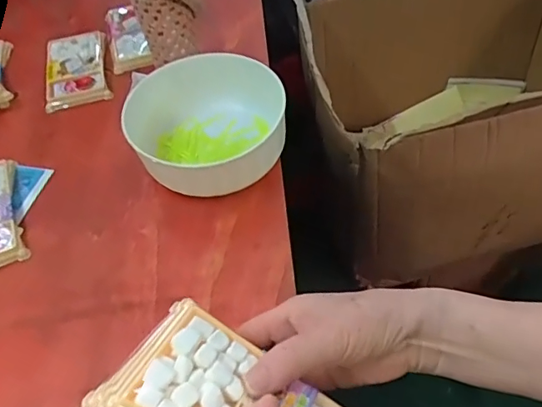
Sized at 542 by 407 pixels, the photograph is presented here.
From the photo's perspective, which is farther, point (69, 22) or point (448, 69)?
point (448, 69)

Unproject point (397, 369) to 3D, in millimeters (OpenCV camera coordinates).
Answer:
(86, 114, 338)

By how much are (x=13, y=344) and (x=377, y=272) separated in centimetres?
53.4

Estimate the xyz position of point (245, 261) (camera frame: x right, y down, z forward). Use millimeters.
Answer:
(-23, 54, 478)

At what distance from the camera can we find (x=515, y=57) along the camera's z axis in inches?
43.62

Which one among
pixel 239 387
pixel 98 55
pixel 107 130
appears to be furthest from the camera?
pixel 98 55

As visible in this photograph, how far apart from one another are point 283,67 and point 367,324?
766mm

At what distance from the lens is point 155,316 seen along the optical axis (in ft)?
1.475

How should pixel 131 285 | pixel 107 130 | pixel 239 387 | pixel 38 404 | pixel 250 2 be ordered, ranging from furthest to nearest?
pixel 250 2, pixel 107 130, pixel 131 285, pixel 38 404, pixel 239 387

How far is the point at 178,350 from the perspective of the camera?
1.001 ft

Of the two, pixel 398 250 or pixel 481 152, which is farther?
pixel 398 250

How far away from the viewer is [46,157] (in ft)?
1.965

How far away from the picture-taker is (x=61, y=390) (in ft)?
1.367

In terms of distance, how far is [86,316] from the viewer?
0.462m

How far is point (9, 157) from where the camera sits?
0.605 m

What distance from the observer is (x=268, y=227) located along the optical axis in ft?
1.622

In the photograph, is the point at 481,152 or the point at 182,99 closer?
the point at 182,99

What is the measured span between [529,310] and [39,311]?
0.409 m

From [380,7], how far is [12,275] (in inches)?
27.83

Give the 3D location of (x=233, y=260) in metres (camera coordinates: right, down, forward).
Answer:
(-0.035, 0.054, 0.480)

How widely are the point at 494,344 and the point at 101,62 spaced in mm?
568

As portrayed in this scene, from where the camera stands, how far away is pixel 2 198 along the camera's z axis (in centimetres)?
54.1

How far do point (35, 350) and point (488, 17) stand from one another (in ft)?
3.161
